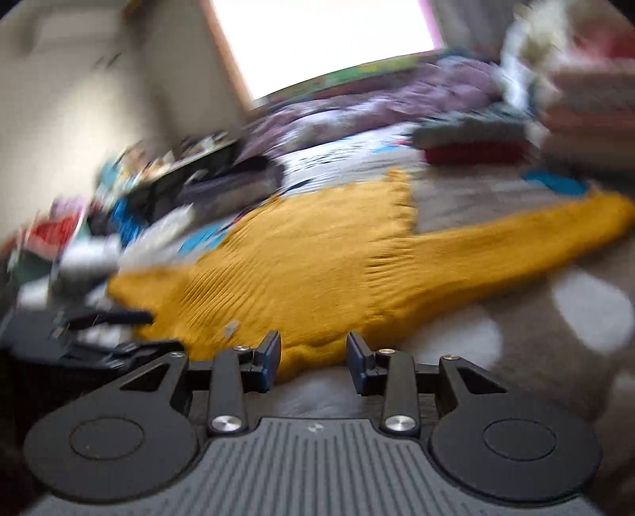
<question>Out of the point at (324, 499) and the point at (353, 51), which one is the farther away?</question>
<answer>the point at (353, 51)</answer>
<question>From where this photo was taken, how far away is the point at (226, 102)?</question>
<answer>roughly 1993 mm</answer>
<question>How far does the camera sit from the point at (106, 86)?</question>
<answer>roughly 1601 mm</answer>
